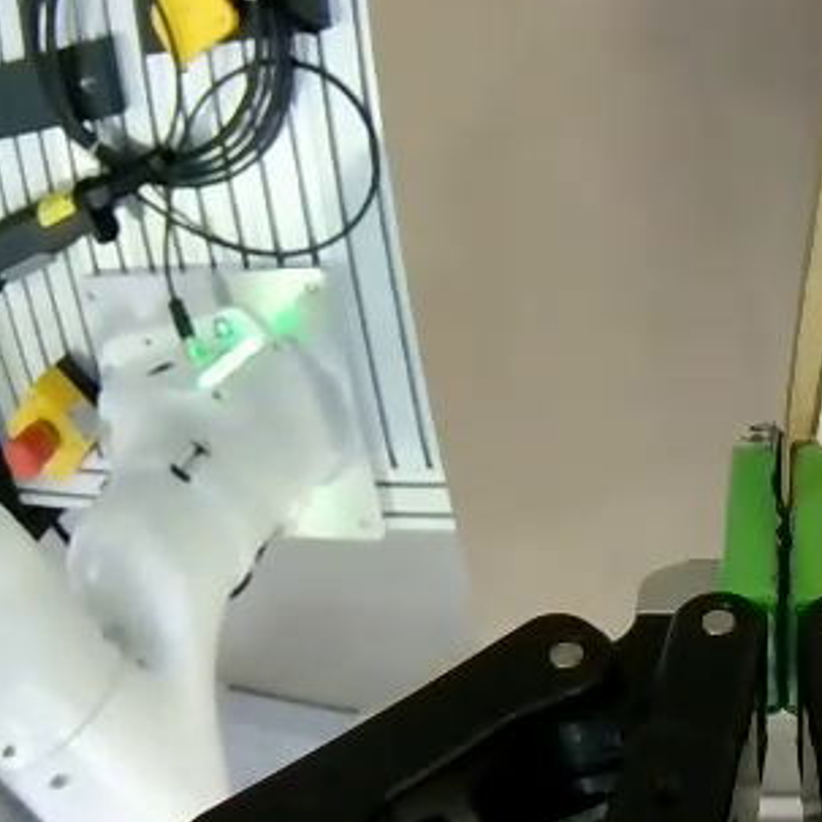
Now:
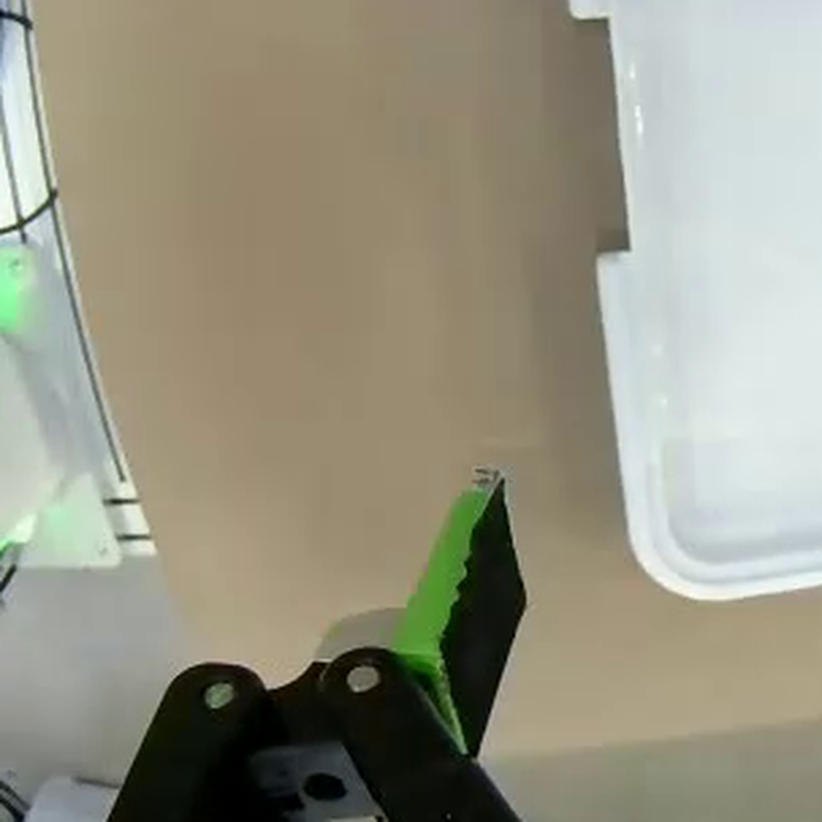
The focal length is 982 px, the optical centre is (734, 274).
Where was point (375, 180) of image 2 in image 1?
[694, 276]
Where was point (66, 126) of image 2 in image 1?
[412, 210]
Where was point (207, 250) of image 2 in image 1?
[540, 321]
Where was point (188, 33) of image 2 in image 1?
[534, 146]
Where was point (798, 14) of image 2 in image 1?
out of view
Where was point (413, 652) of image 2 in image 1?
on the gripper
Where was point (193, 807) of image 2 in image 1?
on the gripper
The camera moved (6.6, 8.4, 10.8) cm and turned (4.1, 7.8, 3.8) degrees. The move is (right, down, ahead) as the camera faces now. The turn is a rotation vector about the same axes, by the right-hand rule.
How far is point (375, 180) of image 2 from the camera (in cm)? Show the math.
Match in image 1: (694, 276)
Lens distortion: too large to triangulate
Estimated depth: about 41.0 cm
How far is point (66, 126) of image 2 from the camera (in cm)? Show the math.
Match in image 1: (412, 210)
Lens distortion: too large to triangulate
Estimated depth: about 37.8 cm
